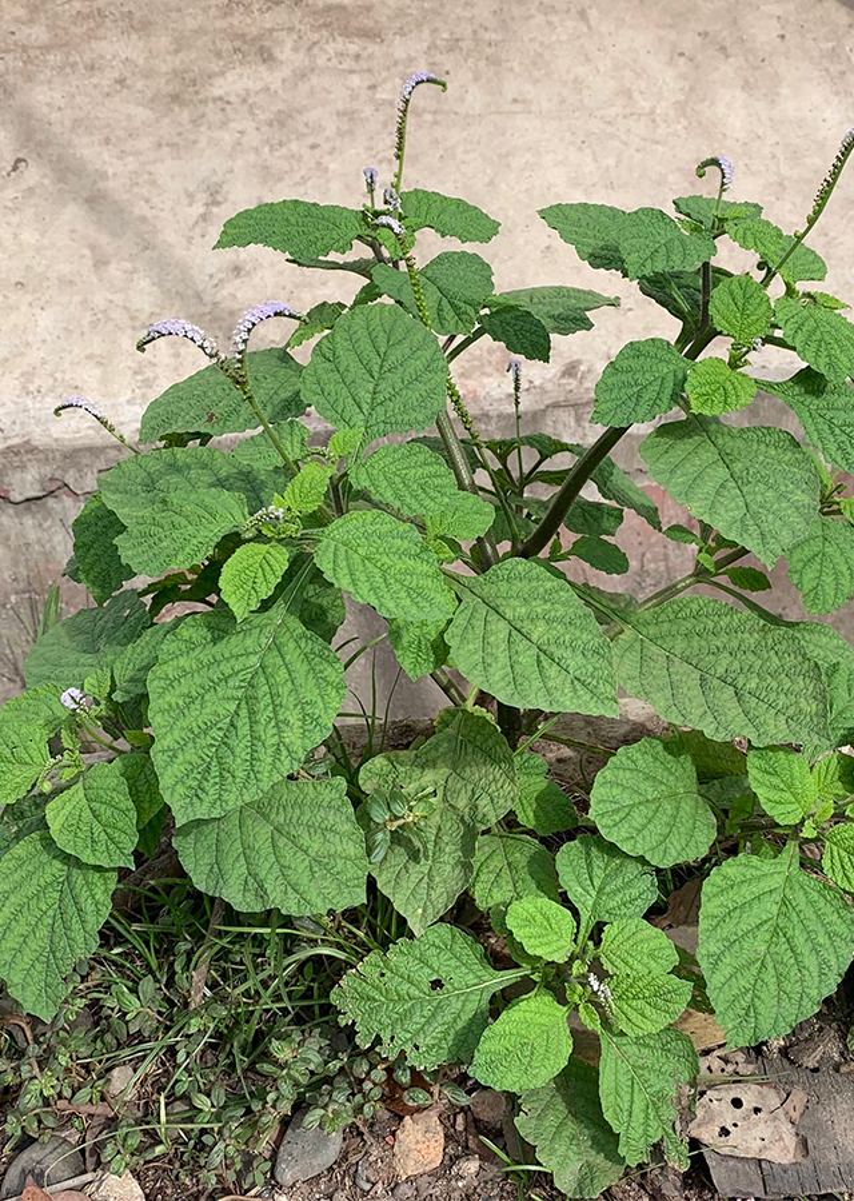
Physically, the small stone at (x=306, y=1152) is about 0.043 meters in length.
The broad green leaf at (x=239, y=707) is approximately 0.078 meters in width.
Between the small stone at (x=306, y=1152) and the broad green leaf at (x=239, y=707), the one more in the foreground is the broad green leaf.
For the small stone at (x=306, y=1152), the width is 0.029 meters.
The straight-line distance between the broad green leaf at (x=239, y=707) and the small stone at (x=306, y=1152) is 0.271 meters.
